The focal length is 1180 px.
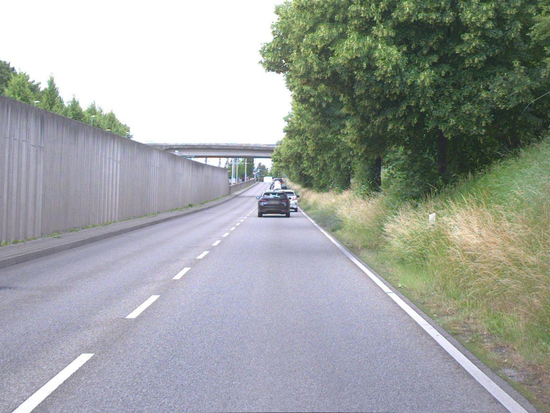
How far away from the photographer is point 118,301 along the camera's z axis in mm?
15995

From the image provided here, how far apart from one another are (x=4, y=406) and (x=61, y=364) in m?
1.98

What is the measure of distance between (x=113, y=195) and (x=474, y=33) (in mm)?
17200

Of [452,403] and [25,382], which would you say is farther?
[25,382]

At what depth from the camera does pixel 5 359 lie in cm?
1054

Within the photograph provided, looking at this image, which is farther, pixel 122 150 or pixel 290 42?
pixel 122 150

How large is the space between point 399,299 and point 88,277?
615 centimetres

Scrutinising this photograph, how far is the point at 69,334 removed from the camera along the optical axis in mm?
12491

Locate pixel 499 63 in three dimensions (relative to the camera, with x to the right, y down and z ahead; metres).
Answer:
(5.12, -3.22, 26.71)

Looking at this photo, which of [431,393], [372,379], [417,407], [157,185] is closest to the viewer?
[417,407]

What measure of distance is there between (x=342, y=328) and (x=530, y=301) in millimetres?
2229

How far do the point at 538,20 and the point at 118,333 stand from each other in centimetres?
1817

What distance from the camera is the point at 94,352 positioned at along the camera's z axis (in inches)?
430

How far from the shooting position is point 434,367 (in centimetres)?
1024

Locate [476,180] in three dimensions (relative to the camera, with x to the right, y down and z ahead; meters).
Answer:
(4.49, -0.57, 26.21)

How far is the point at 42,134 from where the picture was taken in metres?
29.4

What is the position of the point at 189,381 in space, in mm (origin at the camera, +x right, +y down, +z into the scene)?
(-678, 1377, 9347)

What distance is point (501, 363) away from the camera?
1043 centimetres

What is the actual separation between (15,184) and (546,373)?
61.4 feet

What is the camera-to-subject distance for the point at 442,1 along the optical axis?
1033 inches

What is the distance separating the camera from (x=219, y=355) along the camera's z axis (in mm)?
10903

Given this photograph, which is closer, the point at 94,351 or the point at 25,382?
the point at 25,382

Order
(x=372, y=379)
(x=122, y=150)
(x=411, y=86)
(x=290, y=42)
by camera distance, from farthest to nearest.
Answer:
(x=122, y=150), (x=290, y=42), (x=411, y=86), (x=372, y=379)
